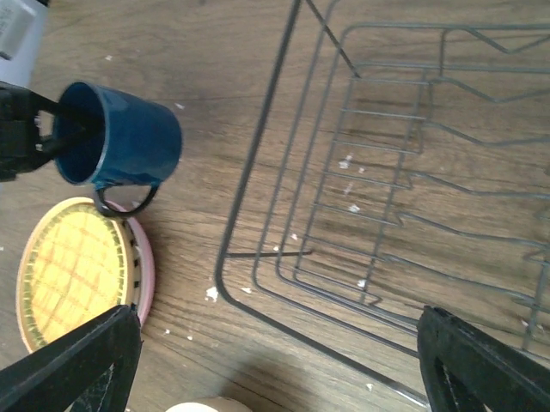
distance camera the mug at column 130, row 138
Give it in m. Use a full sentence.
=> The depth of the mug at column 130, row 138 is 0.278m.
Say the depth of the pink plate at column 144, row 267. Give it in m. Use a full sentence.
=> The estimated depth of the pink plate at column 144, row 267 from the camera is 0.366m.
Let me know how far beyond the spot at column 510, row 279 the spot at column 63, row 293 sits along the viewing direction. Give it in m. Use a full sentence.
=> Subtracting the depth of the spot at column 510, row 279 from that of the spot at column 63, row 293 gives 0.158m.
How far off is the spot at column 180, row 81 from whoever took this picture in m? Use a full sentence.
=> Relative to the camera, the spot at column 180, row 81 sits at a depth of 0.430m.
